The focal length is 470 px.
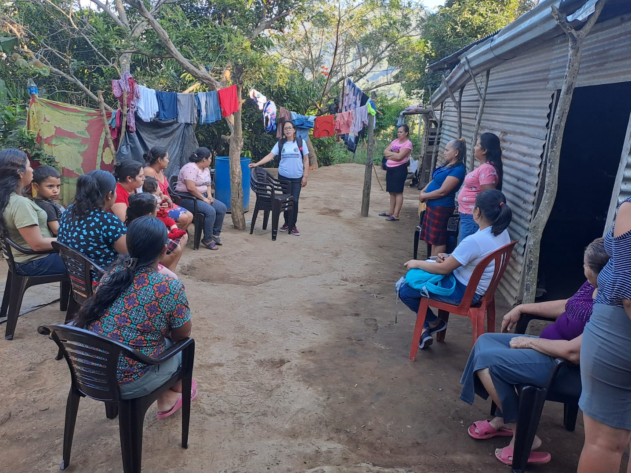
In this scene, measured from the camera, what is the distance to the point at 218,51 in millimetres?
10714

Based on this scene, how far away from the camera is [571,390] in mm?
2236

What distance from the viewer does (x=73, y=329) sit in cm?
193

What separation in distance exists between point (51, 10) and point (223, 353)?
11086 millimetres

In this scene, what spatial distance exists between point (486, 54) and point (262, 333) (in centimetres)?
372

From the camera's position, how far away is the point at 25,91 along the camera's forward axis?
10.8m

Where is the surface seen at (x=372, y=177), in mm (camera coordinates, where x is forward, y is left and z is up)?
(13961, -1691, 1739)

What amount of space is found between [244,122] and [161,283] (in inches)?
441

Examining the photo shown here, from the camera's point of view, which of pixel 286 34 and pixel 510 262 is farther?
pixel 286 34

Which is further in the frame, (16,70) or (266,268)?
(16,70)

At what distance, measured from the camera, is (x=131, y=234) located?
7.06 ft

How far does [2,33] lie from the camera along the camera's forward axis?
9.45 m

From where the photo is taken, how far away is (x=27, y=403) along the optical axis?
2751 mm

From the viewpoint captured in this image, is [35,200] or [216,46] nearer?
[35,200]

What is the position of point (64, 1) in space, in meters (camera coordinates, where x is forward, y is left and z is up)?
(11.08, 5.95, 5.58)

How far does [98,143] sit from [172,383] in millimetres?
5870

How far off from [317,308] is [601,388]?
295 centimetres

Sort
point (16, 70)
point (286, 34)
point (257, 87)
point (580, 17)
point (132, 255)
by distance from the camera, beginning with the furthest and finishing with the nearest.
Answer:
point (286, 34)
point (257, 87)
point (16, 70)
point (580, 17)
point (132, 255)

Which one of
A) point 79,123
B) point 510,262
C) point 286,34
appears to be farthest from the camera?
point 286,34

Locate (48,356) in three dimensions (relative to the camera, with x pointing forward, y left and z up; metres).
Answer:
(3.29, 1.91, -0.86)

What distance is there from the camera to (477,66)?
5541mm

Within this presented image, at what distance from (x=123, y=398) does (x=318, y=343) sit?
1.90 m

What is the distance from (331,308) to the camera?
14.8ft
